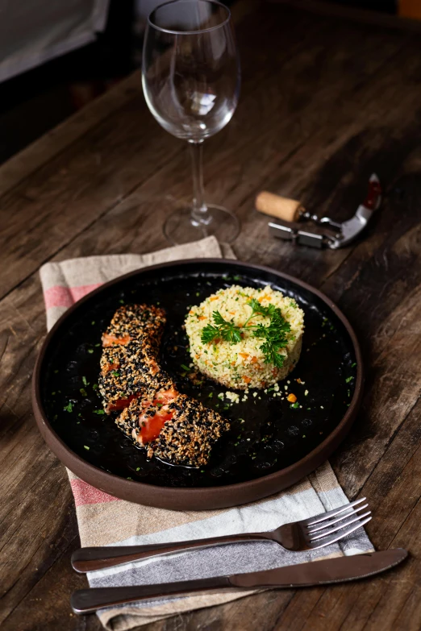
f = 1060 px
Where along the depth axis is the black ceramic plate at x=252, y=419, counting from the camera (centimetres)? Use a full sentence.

Along the camera's viewing axis, the black ceramic plate at x=252, y=419 is 80.3 centimetres out.

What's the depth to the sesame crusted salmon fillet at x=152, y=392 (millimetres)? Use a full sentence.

The sesame crusted salmon fillet at x=152, y=392 lies at roughly 787 millimetres from the camera.

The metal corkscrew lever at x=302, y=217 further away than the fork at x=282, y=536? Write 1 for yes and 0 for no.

1

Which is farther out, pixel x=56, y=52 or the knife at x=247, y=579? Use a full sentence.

Of the two, pixel x=56, y=52 and the knife at x=247, y=579, the farther is pixel x=56, y=52.

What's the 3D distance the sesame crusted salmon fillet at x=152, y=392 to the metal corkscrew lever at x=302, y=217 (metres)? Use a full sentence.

The real-world distance between the sesame crusted salmon fillet at x=152, y=392 and the metal corkscrew lever at x=302, y=217 is approximately 0.309 metres.

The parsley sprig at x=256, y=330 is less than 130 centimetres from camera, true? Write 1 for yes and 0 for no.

1

